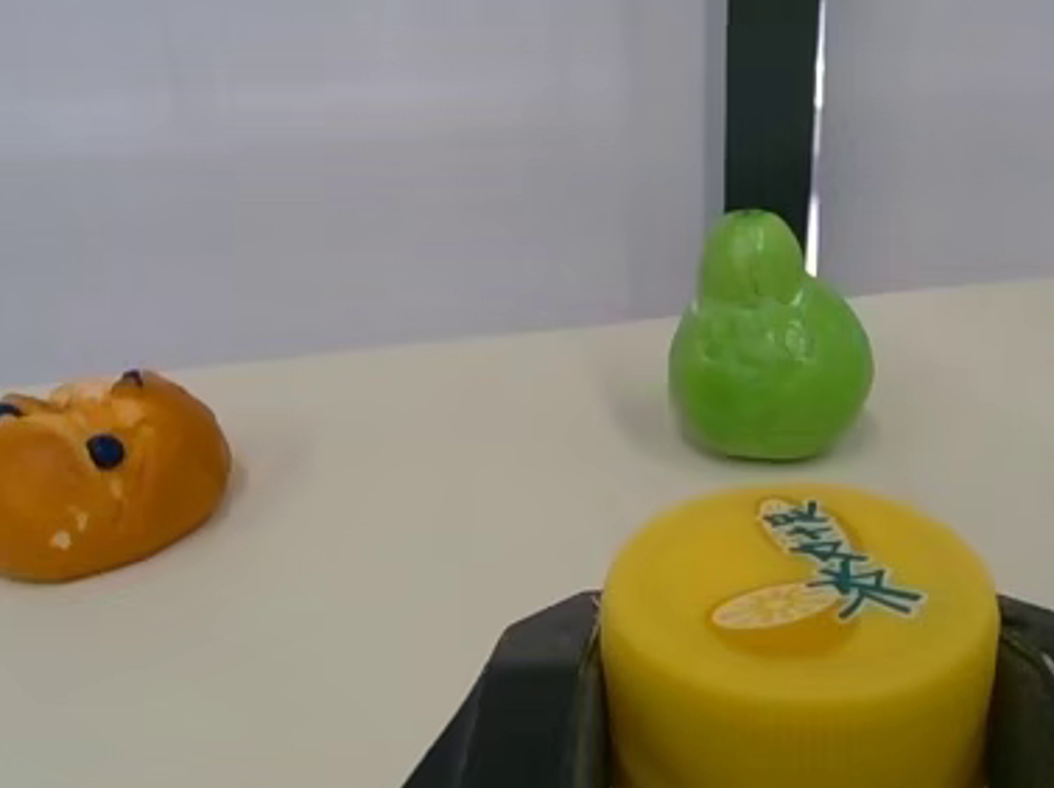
Set the gripper width for the green pear-shaped toy located at 767,342: how wide is it? (Unit: cm)
About 7.1 centimetres
Which is closer to the camera if you compare the orange bun-shaped toy located at 88,470 and the yellow cap?
The yellow cap
